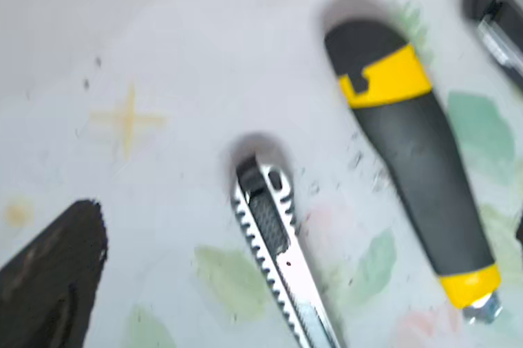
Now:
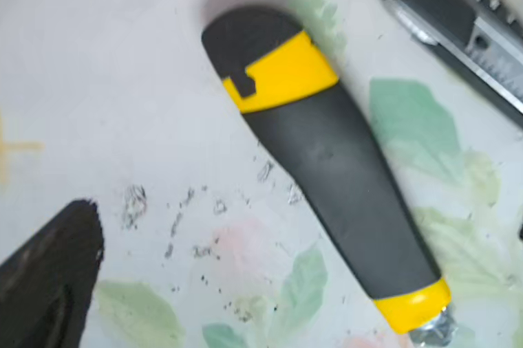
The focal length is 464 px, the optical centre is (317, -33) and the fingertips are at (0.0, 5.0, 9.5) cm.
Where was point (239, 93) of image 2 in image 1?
[354, 89]
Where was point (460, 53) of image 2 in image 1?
out of view
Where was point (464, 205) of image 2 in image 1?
[513, 205]
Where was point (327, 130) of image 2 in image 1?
[420, 129]
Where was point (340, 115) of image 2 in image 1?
[430, 117]
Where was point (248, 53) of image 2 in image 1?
[366, 57]
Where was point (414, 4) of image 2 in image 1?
[500, 32]
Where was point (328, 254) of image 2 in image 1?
[401, 236]
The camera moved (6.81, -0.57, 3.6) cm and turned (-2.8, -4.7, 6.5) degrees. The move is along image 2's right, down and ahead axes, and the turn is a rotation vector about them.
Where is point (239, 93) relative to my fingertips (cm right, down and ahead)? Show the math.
In image 1: (354, 89)
Lens distortion: small
Without the rotation = (354, 89) rotated by (2.8, 4.7, -6.5) degrees = (404, 59)
Shift in x = 404 − 239 = 165 px
Pixels from centre = 404 − 317 = 87 px
Depth = (focal length × move right − pixels from centre × move ahead) ÷ shift = (464 × 6.81 − 87 × 3.6) ÷ 165 = (3159.84 − 313.2) ÷ 165 = 2846.64 ÷ 165 = 17.3 cm
Right of the camera ≈ -2.9 cm
Down from the camera ≈ 4.4 cm
Offset = (right, down, depth) − fingertips = (-2.9, 4.4, 17.3) − (0.0, 5.0, 9.5) = (-2.9, -0.6, 7.8) cm
Would the fingertips close on that exact spot? no
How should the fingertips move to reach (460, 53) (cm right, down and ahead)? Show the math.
In image 1: out of view, so can't triangulate
Depth by eye ≈ 17.7 cm
Right of the camera ≈ 5.5 cm
Down from the camera ≈ 3.1 cm
Offset = (right, down, depth) − fingertips = (5.5, 3.1, 17.7) − (0.0, 5.0, 9.5) = (5.5, -1.9, 8.2) cm
Would the fingertips close on that exact spot? no
